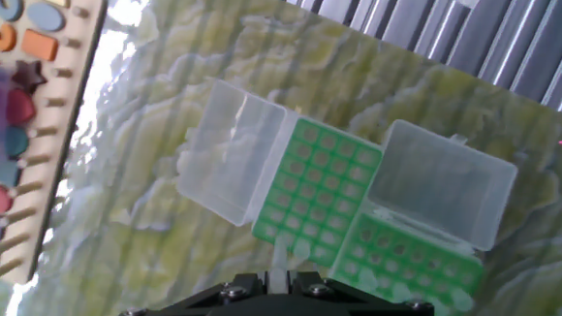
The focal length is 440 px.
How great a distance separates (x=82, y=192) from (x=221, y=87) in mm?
231

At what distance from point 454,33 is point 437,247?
0.822 feet

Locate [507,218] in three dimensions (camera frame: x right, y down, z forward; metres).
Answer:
(0.271, 0.073, 0.525)

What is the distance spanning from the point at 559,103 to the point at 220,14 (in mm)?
406

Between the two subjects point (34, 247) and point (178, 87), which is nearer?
point (178, 87)

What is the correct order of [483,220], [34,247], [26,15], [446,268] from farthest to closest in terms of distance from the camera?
[34,247], [26,15], [483,220], [446,268]

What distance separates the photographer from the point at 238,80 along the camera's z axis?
53.1 centimetres

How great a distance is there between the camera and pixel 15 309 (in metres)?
0.613

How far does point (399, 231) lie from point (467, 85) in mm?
209

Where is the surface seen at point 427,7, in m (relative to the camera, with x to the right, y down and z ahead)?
(0.168, -0.172, 0.500)

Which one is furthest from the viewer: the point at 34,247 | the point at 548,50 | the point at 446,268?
the point at 34,247

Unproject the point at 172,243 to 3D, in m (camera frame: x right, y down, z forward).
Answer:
(-0.141, 0.112, 0.574)

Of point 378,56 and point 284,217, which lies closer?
point 284,217

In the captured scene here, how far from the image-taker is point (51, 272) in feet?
1.964

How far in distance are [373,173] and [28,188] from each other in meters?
0.431

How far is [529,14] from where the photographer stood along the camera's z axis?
49.1 centimetres

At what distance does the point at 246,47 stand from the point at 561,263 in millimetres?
460

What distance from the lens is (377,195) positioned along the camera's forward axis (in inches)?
21.11

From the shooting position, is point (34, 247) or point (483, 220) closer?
point (483, 220)

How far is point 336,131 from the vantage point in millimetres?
398

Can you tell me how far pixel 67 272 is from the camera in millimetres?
596

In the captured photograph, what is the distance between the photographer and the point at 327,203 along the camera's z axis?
16.03 inches

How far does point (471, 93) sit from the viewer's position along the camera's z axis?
0.507m
